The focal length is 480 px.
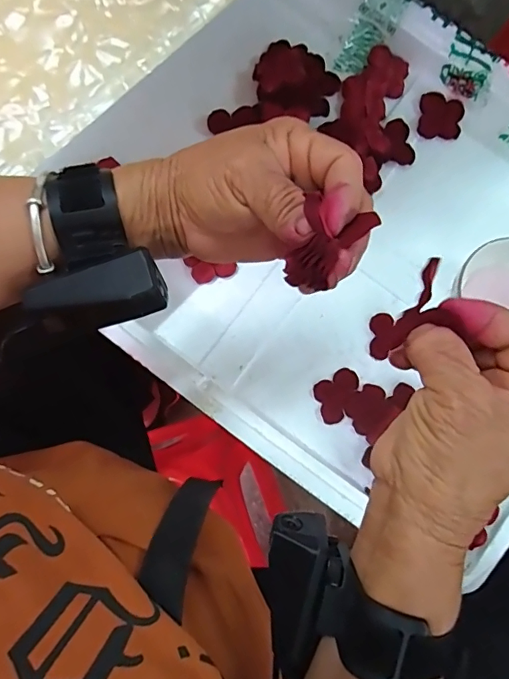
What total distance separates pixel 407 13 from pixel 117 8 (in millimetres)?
319

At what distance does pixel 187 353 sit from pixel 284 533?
274 millimetres

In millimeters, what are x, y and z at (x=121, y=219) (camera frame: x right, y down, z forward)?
(-73, -66, 265)

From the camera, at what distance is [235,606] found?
27.7 centimetres

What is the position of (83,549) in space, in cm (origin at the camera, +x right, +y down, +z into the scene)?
(-7.6, 9.4, 21.5)

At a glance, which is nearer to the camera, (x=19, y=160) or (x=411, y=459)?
(x=411, y=459)

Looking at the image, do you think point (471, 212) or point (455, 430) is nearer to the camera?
point (455, 430)

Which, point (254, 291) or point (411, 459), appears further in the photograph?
point (254, 291)

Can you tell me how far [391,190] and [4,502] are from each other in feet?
1.511

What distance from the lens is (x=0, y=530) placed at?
0.191 meters

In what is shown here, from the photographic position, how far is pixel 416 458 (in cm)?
20.4

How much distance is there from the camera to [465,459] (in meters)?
0.193

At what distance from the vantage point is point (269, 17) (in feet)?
1.632

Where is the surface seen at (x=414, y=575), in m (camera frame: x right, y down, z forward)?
(0.070, 0.102, 0.208)

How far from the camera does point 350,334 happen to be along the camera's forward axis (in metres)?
0.494

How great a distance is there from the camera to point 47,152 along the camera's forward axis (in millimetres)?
302

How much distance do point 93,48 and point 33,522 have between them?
286 mm

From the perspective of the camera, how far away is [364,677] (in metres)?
0.213

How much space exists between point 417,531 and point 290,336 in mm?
300

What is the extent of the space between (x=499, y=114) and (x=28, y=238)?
48.6cm

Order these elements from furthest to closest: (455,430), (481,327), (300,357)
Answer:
(300,357) → (481,327) → (455,430)

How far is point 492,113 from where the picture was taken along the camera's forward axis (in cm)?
50.1

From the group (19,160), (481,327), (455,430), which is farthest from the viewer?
(19,160)
